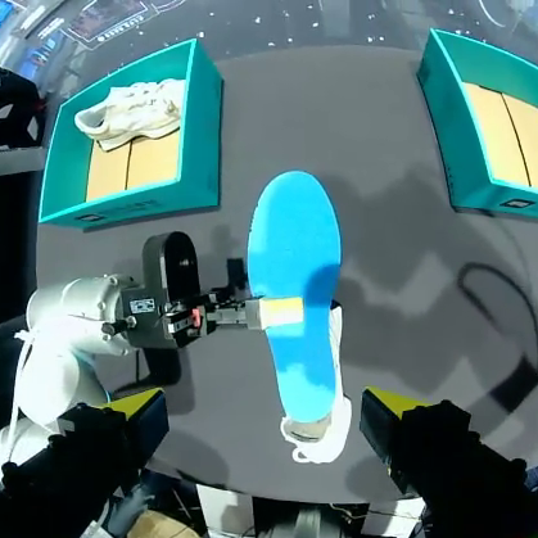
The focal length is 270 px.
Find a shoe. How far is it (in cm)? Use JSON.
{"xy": [143, 109], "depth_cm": 39.0}
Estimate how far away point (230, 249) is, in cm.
46.3
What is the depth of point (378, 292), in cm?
41.1
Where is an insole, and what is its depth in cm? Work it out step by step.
Location: (293, 247)
Edge pixels: (254, 296), (331, 296)
Apparent size = 331 − 254 = 77 px
True size ≈ 7.1 cm
Distance from the camera = focal length × true size ÷ apparent size = 270 × 7.1 ÷ 77 = 24.9 cm
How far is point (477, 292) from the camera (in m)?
0.37
